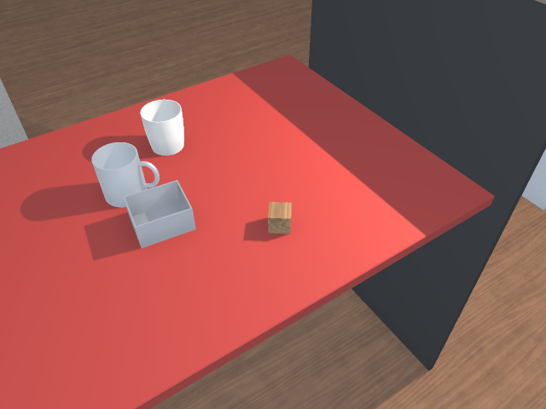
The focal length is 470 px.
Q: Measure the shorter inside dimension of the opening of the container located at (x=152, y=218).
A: around 0.085 m
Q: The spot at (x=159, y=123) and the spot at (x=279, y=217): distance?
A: around 0.352 m
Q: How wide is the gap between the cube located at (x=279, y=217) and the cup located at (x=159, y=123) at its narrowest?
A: around 0.295 m
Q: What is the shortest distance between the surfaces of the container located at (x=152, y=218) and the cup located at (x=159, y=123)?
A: around 0.152 m
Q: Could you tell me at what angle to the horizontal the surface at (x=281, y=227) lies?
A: around 90 degrees
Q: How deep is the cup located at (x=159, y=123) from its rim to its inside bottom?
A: around 0.095 m
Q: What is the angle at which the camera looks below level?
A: around 45 degrees
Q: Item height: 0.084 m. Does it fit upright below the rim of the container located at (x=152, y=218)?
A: no
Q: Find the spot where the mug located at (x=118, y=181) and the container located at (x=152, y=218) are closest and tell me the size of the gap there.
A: around 0.032 m
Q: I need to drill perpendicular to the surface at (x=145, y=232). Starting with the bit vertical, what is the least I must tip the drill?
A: around 90 degrees
